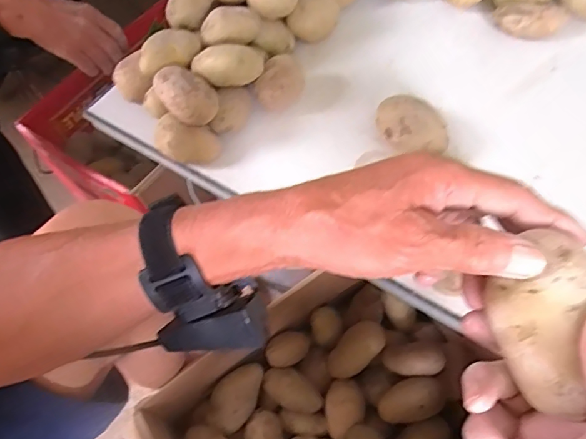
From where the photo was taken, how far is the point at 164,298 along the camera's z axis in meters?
0.27

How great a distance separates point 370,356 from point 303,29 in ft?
1.41

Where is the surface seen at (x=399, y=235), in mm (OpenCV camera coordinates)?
(52, 8, 235)

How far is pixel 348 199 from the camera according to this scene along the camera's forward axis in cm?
24.4

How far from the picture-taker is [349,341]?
0.64 metres

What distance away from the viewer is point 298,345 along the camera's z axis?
667 millimetres

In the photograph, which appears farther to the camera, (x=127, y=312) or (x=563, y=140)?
(x=563, y=140)

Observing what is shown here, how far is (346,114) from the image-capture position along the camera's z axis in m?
0.55

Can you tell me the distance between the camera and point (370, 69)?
0.58m

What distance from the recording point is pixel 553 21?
0.56 metres

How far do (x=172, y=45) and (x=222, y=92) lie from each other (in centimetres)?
7.6

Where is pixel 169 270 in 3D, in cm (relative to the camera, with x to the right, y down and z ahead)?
(-6.9, 2.8, 26.3)

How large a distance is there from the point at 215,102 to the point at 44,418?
1.035 ft

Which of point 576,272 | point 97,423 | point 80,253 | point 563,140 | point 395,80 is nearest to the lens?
point 576,272

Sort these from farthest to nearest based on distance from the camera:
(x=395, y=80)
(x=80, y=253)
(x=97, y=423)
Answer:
(x=395, y=80) → (x=97, y=423) → (x=80, y=253)

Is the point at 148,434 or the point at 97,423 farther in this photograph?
the point at 148,434

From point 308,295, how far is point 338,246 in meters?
0.41

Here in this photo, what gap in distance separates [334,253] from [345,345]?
0.43m

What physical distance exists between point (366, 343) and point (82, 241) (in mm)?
454

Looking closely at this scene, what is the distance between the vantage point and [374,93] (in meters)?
0.56

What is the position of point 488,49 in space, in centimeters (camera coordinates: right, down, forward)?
(23.1, -20.2, 57.8)

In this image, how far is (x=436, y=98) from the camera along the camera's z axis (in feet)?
1.83

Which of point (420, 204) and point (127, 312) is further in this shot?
point (127, 312)
